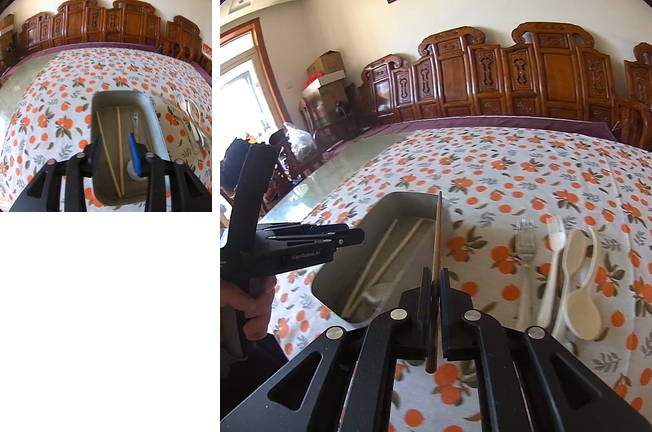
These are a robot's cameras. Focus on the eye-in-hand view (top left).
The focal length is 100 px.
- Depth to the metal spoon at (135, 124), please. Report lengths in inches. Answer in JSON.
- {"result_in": 8.5}
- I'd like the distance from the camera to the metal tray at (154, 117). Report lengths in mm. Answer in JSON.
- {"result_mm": 172}
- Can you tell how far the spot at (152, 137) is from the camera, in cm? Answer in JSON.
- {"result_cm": 18.5}
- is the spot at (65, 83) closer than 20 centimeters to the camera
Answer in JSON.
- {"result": false}
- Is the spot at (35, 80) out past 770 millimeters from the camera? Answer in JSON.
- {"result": false}
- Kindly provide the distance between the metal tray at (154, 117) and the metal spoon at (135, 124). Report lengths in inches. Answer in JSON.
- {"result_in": 2.1}
